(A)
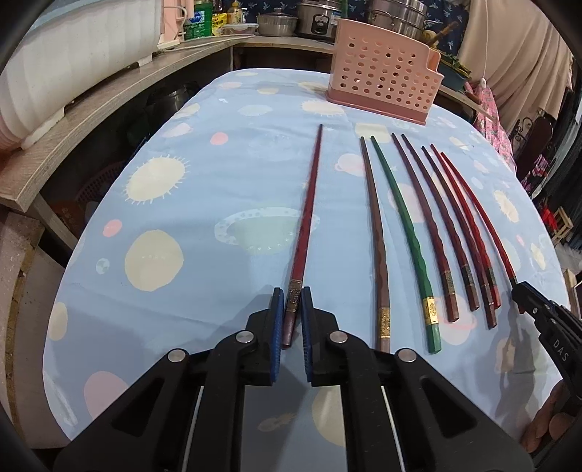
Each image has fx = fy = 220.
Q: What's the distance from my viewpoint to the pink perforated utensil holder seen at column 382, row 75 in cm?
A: 25.3 cm.
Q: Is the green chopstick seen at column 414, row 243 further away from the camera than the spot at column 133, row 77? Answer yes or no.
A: No.
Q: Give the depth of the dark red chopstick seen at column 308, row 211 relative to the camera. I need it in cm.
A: 16.7 cm.
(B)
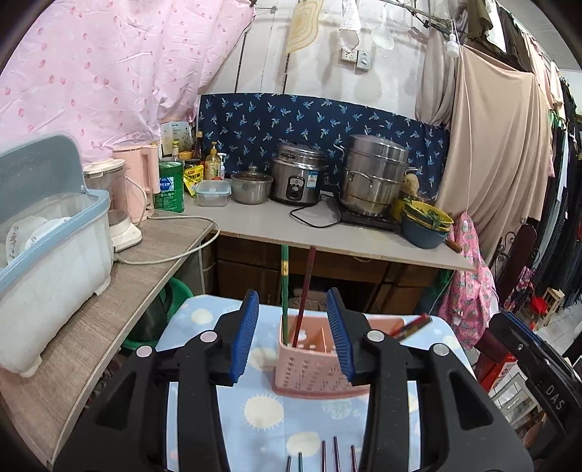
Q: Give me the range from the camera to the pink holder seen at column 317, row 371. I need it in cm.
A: 25.9 cm.
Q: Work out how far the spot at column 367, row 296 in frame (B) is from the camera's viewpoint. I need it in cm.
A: 99.7 cm.
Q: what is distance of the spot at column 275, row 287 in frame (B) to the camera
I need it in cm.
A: 93.9 cm.
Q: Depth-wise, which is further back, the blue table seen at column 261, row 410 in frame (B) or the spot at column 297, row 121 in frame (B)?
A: The spot at column 297, row 121 in frame (B).
